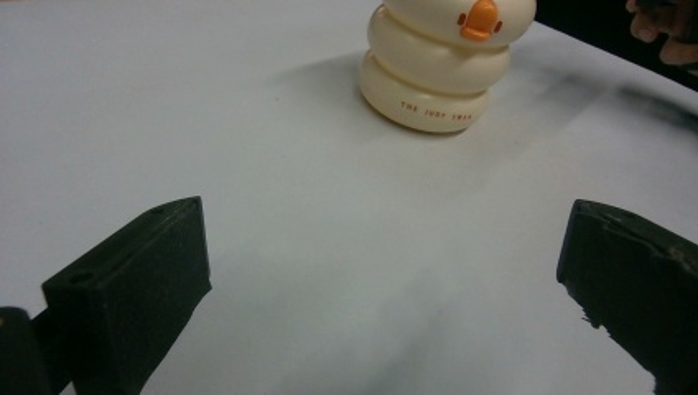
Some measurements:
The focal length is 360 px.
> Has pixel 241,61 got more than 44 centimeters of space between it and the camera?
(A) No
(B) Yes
A
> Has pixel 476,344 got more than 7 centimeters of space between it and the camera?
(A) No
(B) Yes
B
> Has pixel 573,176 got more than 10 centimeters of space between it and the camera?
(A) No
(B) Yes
B
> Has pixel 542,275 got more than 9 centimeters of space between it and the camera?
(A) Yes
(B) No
A
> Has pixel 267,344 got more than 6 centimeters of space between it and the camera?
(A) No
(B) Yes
B
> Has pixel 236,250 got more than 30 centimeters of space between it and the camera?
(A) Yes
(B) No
B
